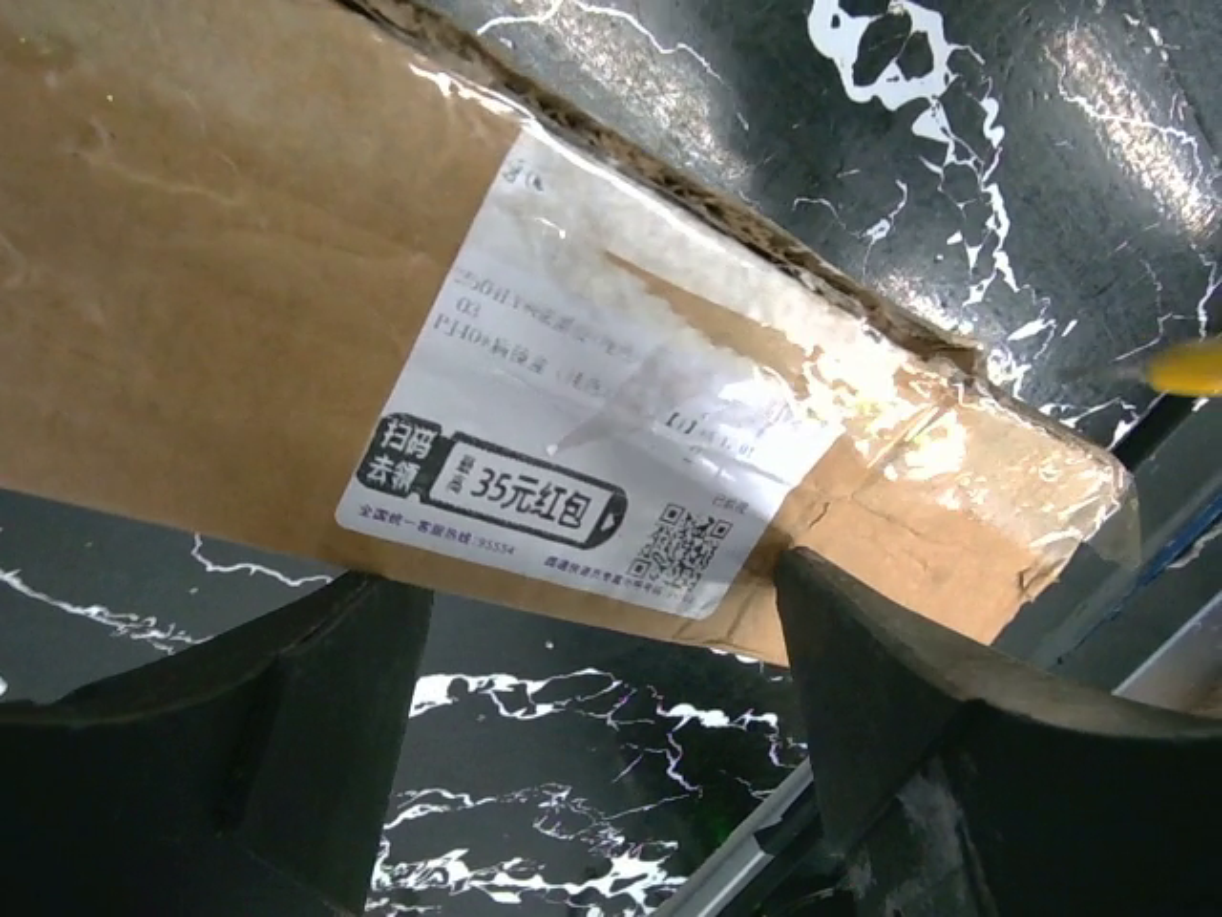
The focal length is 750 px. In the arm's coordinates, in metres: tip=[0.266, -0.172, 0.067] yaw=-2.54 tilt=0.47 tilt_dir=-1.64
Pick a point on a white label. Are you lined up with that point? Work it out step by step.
White label: pixel (573, 440)
Going straight down, the gripper lands at: (604, 562)
Offset right in the image: about -0.011 m
Offset up in the image: about 0.038 m
Image right, in the arm's axes = (cos(yaw), sin(yaw)) = (cos(-2.54), sin(-2.54)) = (-0.824, -0.566)
Image up, in the arm's axes = (-sin(yaw), cos(yaw)) = (0.566, -0.824)
Move = offset right * image right + offset up * image up = -0.011 * (-0.824, -0.566) + 0.038 * (0.566, -0.824) = (0.031, -0.025) m
New position = tip + move = (0.266, -0.172) + (0.031, -0.025) = (0.297, -0.197) m
Distance to move = sqrt(0.031^2 + (-0.025)^2) = 0.040 m
Lined up (within 0.02 m)? 0.040 >= 0.02, so no
